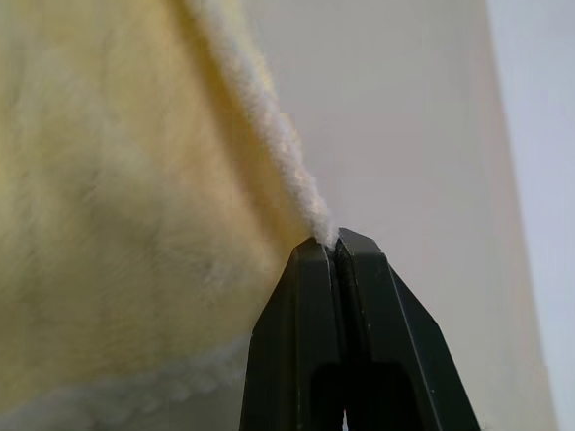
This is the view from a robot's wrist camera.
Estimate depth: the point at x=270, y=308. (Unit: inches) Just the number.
2.8
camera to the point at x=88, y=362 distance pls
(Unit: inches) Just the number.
3.0
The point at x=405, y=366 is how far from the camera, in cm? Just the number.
5.8
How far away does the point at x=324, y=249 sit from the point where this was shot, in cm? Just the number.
8.3
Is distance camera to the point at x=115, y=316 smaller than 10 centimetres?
yes
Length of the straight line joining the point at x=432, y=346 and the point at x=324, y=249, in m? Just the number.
0.029
